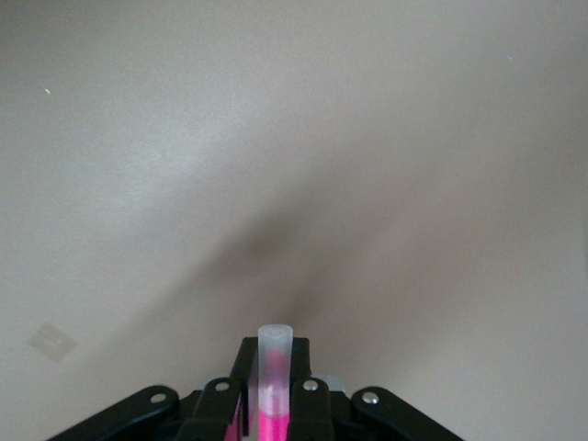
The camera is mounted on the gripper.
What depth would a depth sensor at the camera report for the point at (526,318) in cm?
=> In this image, the depth of the point at (526,318) is roughly 31.2cm.
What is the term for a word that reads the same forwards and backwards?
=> Such a word is called a palindrome.
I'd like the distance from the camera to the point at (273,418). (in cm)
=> The camera is separated from the point at (273,418) by 14.0cm.
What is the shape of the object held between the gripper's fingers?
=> It is a slender cylinder.
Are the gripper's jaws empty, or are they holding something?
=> Holding something.
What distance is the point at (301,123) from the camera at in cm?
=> The distance from the camera to the point at (301,123) is 26.0cm.
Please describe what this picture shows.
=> A black gripper at the bottom edge holds a translucent, pink-tinted cylindrical object above a plain grey surface marked by soft shadows.
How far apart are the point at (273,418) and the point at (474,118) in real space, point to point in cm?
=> In the real scene, the point at (273,418) and the point at (474,118) are separated by 25.9cm, point to point.
